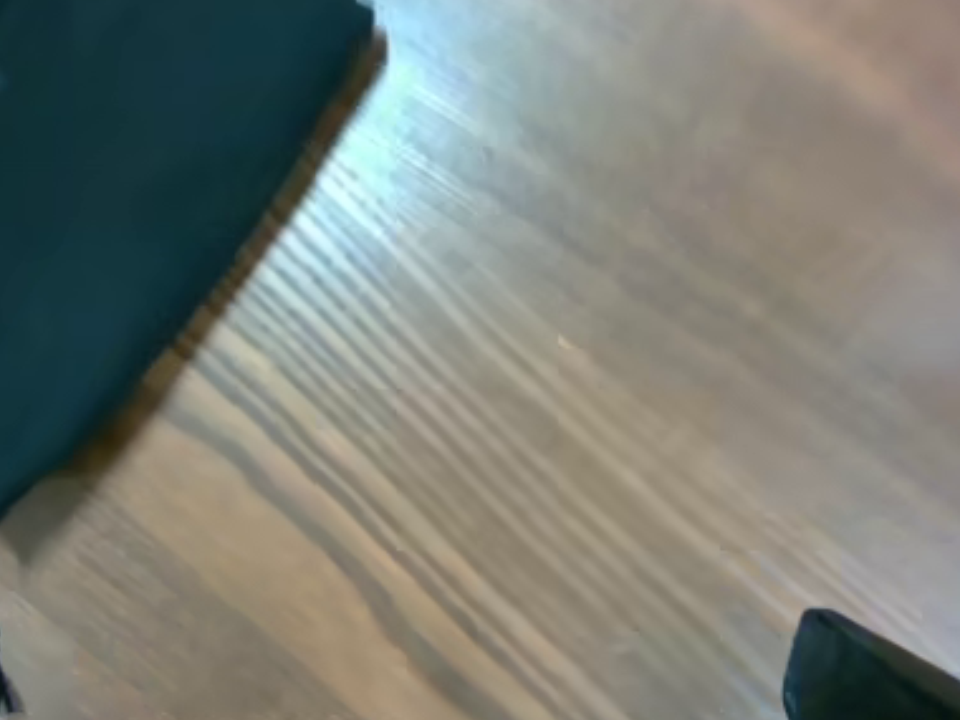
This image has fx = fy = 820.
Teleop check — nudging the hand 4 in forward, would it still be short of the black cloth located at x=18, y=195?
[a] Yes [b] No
[a] Yes
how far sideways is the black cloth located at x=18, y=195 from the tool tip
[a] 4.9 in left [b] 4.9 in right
[a] 4.9 in left
